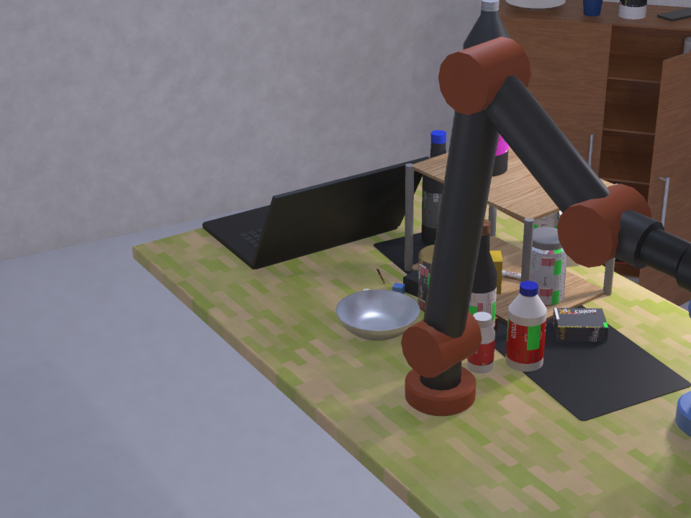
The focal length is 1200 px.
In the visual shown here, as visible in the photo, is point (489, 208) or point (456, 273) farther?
point (489, 208)

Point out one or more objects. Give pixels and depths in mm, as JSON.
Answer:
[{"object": "box", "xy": [580, 324], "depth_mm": 2056}]

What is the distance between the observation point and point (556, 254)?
2110mm

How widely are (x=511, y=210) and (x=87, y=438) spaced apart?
1829 mm

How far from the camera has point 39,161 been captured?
434.2 cm

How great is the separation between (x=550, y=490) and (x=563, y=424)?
0.166 m

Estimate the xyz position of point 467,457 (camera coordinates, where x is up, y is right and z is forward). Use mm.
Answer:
(-294, 181, 1776)

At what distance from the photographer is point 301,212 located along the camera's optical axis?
2.237 m

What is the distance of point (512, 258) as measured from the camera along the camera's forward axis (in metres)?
2.332

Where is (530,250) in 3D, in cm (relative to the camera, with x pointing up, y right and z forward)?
(1.5, 31.0, 201.4)

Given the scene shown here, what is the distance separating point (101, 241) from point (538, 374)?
2892 millimetres

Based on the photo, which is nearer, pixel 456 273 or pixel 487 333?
pixel 456 273

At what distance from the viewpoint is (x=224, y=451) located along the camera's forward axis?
3362 mm

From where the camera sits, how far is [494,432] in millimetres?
1831

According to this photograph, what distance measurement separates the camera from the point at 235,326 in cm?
212.7

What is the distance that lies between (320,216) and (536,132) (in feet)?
2.529

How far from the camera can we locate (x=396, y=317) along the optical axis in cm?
213.1

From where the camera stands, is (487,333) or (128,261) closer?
(487,333)
